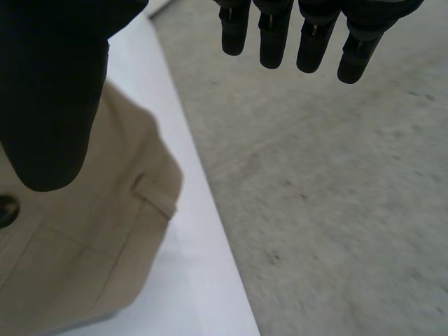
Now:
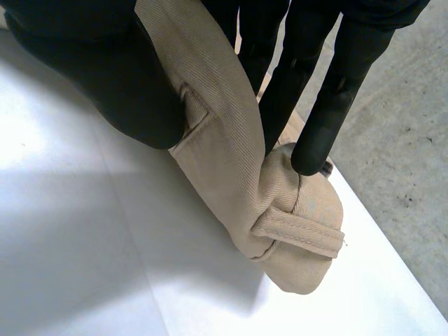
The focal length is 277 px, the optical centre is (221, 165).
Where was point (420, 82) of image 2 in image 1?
[305, 140]
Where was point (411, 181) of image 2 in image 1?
[281, 237]
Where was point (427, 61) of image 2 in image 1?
[313, 122]
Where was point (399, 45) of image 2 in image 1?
[294, 102]
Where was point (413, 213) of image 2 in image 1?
[276, 273]
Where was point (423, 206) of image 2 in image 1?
[287, 265]
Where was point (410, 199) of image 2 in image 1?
[277, 257]
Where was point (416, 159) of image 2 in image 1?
[289, 215]
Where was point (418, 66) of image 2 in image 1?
[306, 125]
